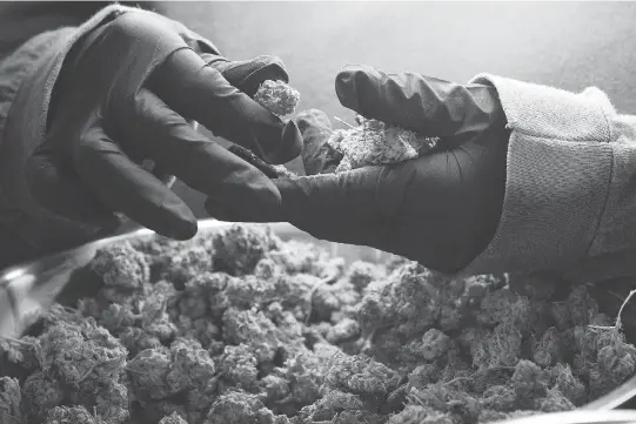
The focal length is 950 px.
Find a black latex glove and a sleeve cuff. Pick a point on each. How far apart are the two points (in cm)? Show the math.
Black latex glove: pixel (408, 190), depth: about 54.5 cm
Sleeve cuff: pixel (548, 176), depth: about 54.0 cm
Gap across the image: about 7.9 cm
Depth gap = 54.5 - 54.0 = 0.5 cm
Straight-line distance = sqrt(gap across the image^2 + depth gap^2) = sqrt(7.9^2 + 0.5^2) = 7.9 cm
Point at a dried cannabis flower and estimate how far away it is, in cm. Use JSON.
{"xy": [376, 145], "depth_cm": 54.8}
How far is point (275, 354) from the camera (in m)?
0.63
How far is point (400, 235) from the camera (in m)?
0.57
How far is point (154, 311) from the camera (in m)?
0.64
